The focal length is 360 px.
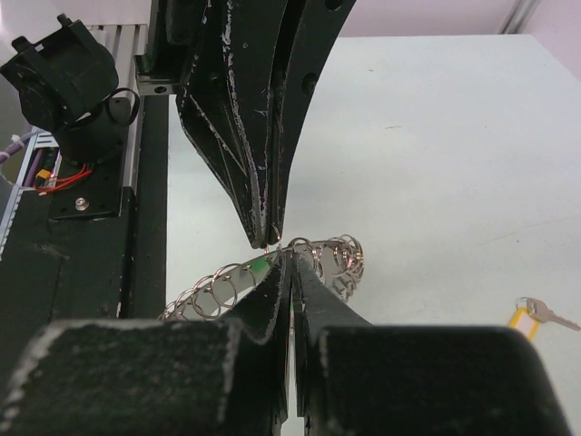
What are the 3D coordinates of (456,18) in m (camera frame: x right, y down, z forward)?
(0.321, -0.400, 0.697)

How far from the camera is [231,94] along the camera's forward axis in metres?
0.137

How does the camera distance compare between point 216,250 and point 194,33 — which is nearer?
point 194,33

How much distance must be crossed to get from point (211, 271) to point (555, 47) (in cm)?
73.4

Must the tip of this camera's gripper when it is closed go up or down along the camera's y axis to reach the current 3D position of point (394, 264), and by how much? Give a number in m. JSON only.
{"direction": "down", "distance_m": 0.031}

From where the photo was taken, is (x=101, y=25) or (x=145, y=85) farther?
(x=101, y=25)

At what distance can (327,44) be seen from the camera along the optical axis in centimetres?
14.0

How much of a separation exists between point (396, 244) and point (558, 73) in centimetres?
50.6

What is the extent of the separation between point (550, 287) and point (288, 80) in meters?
0.391

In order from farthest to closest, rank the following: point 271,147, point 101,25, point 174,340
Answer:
point 101,25 > point 271,147 > point 174,340

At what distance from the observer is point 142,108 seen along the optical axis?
50.0 centimetres

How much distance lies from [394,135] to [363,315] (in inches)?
10.63

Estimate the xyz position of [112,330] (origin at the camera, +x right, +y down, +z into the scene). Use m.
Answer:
(-0.018, 0.011, 0.034)

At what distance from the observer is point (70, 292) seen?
338 millimetres

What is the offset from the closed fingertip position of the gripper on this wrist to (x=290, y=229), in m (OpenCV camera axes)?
(-0.003, -0.007, 0.250)

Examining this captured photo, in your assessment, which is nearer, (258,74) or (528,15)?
(258,74)

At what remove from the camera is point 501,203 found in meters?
0.443

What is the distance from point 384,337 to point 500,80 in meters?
0.702

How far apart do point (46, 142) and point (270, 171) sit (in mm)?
425

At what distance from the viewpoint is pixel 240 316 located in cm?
8.3

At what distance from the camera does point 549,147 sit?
1.673ft

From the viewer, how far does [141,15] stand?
601mm

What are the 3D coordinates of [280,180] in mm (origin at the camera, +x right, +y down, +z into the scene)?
(-6, -18, 165)

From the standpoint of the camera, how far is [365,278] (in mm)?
372

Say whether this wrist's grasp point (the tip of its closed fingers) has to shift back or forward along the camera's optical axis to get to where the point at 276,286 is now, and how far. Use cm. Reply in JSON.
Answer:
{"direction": "back", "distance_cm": 4.6}

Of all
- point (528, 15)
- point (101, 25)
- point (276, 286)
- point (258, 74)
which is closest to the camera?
point (276, 286)

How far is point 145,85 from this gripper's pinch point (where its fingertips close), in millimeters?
110
